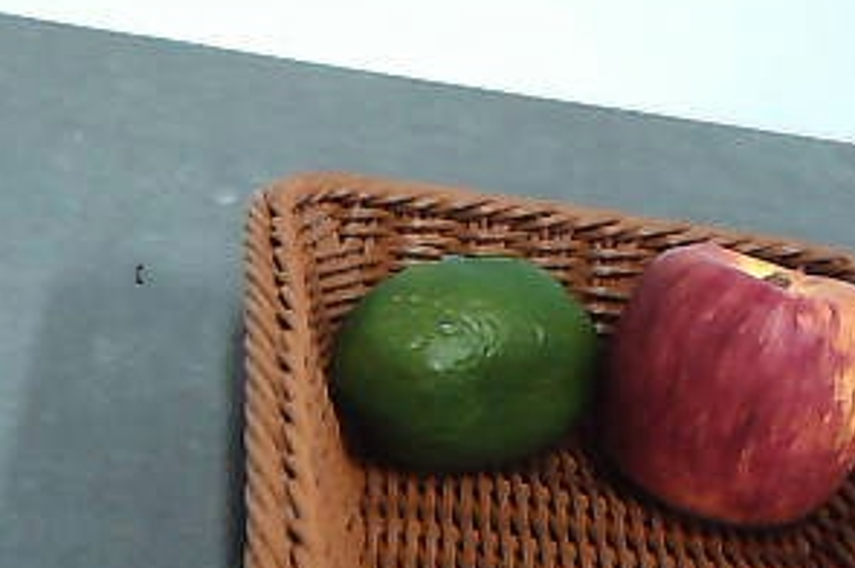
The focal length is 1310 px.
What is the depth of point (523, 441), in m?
0.353
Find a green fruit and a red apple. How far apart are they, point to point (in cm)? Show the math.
Green fruit: pixel (462, 369), depth ≈ 33.5 cm
Red apple: pixel (752, 366), depth ≈ 32.9 cm
Offset across the image ≈ 7.1 cm
Depth offset = 33.5 - 32.9 = 0.6 cm
Distance = √(offset across the image² + depth offset²) = √(7.1² + 0.6²) = 7.1 cm
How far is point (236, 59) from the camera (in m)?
0.713
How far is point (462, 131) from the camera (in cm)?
66.6
